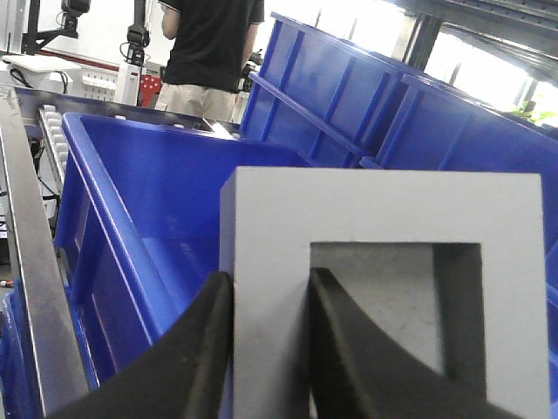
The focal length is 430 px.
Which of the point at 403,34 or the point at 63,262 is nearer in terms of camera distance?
the point at 63,262

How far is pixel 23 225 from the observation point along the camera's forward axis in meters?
0.515

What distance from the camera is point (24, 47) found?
196.7 centimetres

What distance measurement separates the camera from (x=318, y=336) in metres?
0.105

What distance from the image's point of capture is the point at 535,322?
0.110 metres

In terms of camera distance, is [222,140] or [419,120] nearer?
[222,140]

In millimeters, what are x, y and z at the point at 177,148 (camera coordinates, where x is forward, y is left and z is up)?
(555, 117, 54)

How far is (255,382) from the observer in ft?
0.333

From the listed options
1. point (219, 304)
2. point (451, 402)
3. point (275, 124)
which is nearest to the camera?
point (451, 402)

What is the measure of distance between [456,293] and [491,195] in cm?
2.8

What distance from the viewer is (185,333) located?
80mm

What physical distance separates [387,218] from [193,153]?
1.585 feet

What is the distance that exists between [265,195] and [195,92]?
195.5 cm

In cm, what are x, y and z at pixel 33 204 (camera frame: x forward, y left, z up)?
(55.7, 30.2, -1.9)

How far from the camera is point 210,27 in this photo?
200.5cm

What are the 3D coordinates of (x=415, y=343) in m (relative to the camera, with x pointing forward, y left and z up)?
(0.121, -0.041, -0.043)

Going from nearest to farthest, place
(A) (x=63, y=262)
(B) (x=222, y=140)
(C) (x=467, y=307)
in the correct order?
(C) (x=467, y=307)
(A) (x=63, y=262)
(B) (x=222, y=140)

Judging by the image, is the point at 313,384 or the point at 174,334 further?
the point at 313,384

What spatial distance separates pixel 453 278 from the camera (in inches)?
4.64

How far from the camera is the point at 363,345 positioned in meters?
0.083

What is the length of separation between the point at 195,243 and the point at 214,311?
21.73 inches

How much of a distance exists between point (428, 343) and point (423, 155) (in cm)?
61.4

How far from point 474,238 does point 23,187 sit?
609 millimetres
